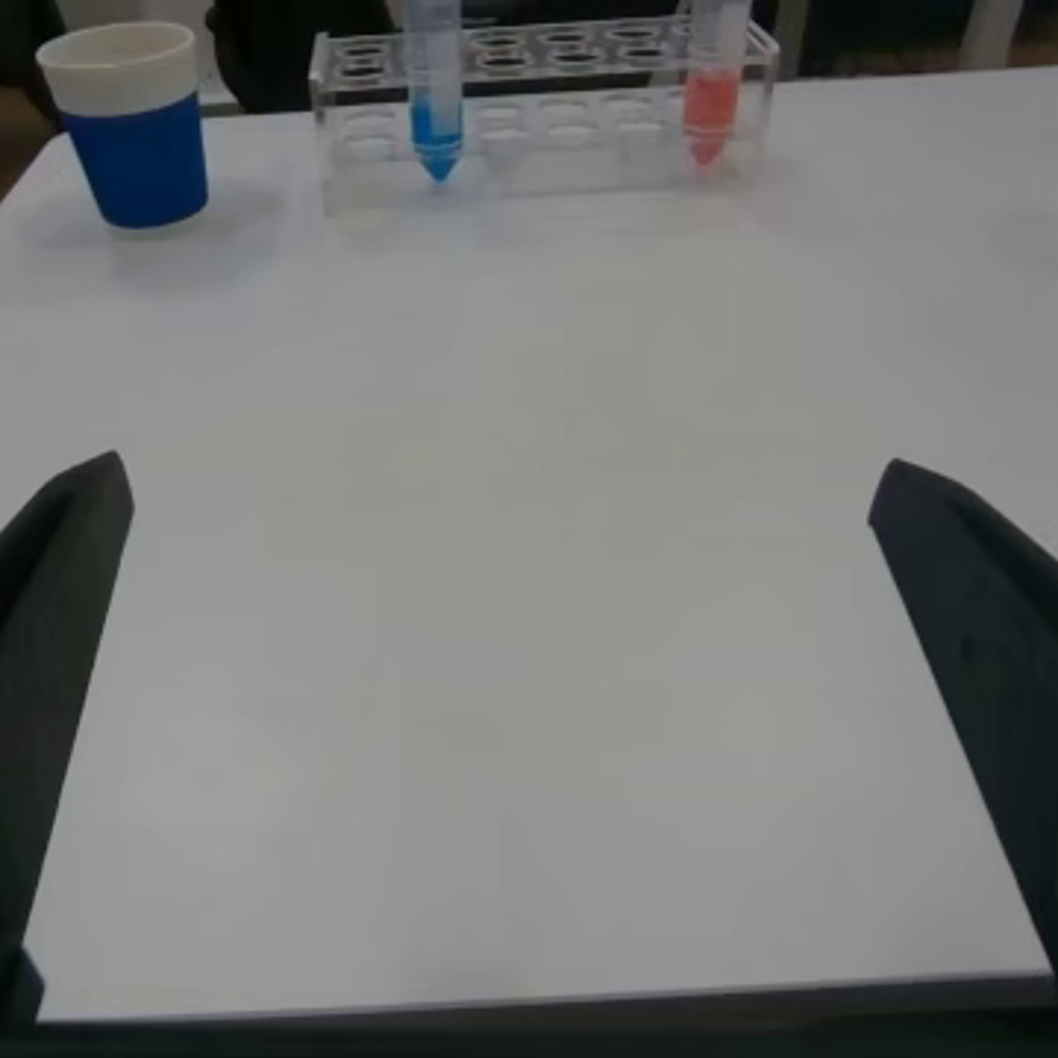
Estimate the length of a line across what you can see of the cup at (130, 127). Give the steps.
True size ≈ 6.5 cm
Edge pixels: (70, 133), (201, 120)
Apparent size = √((201 - 70)² + (133 - 120)²) = 132 px
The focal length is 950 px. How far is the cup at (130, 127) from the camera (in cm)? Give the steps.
Depth = focal length × true size / apparent size = 950 × 6.5 / 132 = 46.8 cm
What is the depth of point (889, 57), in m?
2.879
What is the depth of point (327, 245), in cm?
48.9
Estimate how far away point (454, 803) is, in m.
0.250
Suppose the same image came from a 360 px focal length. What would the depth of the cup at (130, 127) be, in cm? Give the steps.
Depth = focal length × true size / apparent size = 360 × 6.5 / 132 = 17.7 cm
